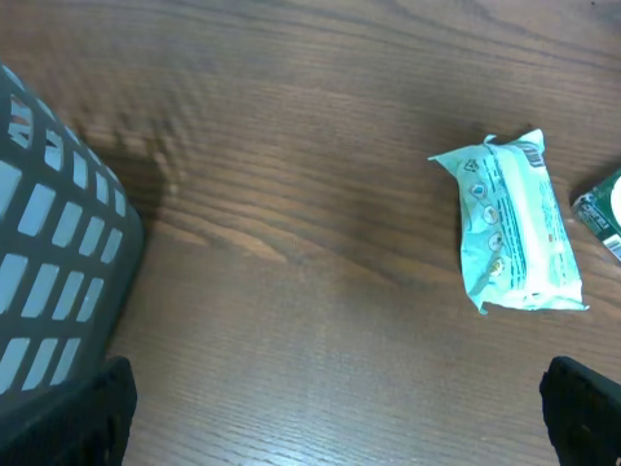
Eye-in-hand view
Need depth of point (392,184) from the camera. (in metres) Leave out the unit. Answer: 0.306
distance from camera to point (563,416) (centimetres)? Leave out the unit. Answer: 8.0
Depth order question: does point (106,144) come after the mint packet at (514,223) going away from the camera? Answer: Yes
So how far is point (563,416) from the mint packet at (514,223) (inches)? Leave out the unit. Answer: 7.5
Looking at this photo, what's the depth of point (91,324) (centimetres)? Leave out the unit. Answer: 26.5
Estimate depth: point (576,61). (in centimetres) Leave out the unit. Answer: 31.2
